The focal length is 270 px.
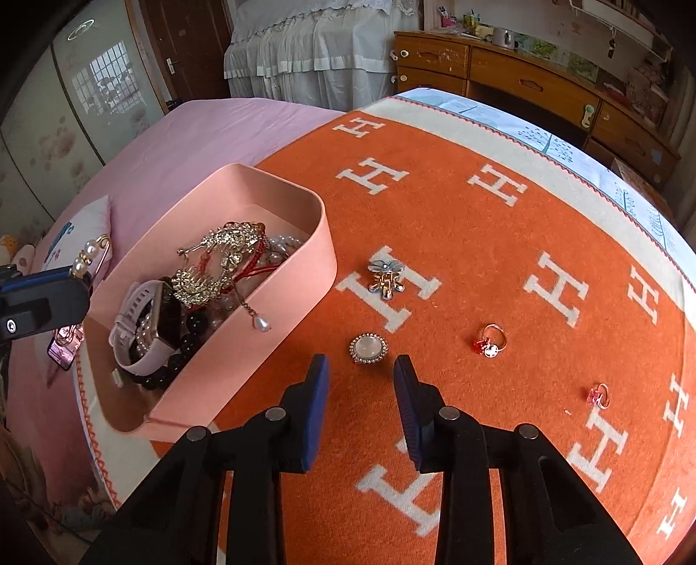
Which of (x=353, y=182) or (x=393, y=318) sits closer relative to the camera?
(x=393, y=318)

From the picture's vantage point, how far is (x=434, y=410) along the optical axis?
0.078m

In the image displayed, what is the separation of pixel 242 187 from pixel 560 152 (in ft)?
1.242

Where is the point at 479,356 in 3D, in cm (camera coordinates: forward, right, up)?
(13.3, 6.5, -3.1)

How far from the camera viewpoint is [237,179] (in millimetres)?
182

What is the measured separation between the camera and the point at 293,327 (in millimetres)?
151

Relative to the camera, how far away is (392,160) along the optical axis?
0.740ft

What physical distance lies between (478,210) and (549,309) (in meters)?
0.093

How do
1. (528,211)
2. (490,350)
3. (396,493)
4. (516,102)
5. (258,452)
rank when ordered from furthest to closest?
(516,102), (528,211), (490,350), (396,493), (258,452)

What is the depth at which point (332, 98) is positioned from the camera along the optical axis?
3.573ft

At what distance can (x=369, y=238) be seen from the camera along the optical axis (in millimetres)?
179

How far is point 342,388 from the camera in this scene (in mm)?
132

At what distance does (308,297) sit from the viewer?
0.480ft

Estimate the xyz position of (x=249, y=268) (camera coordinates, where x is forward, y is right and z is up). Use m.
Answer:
(0.156, -0.069, 0.019)

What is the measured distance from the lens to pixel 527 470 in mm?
48

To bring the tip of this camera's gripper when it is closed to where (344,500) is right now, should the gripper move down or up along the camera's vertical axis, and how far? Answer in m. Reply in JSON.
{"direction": "down", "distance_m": 0.062}

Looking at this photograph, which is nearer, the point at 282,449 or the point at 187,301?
the point at 282,449

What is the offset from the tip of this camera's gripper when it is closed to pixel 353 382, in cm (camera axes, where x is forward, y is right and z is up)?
(0.4, -0.5, -0.7)

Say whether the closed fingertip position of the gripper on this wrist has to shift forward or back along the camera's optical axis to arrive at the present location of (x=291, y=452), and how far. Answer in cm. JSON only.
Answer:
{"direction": "back", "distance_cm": 6.2}

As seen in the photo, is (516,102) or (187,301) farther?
(516,102)

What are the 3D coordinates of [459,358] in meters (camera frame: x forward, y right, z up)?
(0.133, 0.053, -0.032)

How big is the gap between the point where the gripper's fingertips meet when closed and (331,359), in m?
0.020

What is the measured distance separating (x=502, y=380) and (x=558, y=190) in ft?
0.688

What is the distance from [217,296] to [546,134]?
0.452 m

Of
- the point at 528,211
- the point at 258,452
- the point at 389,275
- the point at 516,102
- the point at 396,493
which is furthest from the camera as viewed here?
the point at 516,102

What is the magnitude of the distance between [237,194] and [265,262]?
0.267 ft

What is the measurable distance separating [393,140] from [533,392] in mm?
262
